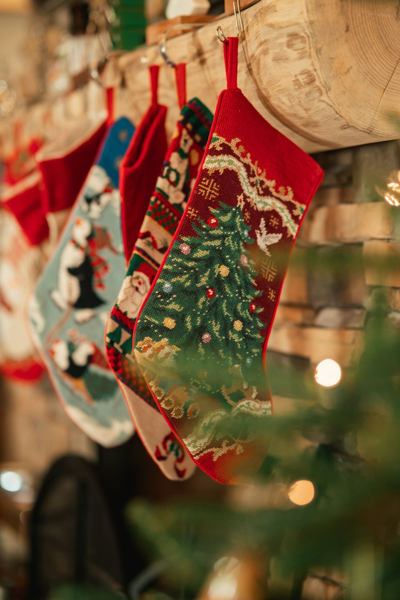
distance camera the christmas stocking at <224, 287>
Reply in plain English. From where the picture was taken, the christmas stocking at <224, 287> is about 90.6 centimeters away.
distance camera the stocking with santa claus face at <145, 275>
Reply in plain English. From where the picture was taken, the stocking with santa claus face at <145, 275> is about 95.3 centimeters away.
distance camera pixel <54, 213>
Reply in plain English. From where the picture was taken, pixel <54, 213> is about 128.1 centimeters away.
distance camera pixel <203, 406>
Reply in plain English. From where the picture was taken, pixel <203, 406> is about 89.3 centimeters away.
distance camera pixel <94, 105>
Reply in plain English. From where the picture was taken, pixel <94, 105> is about 137.5 centimeters away.
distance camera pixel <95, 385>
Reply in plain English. From where the picture was taken, pixel <95, 385> is about 117.2 centimeters away.
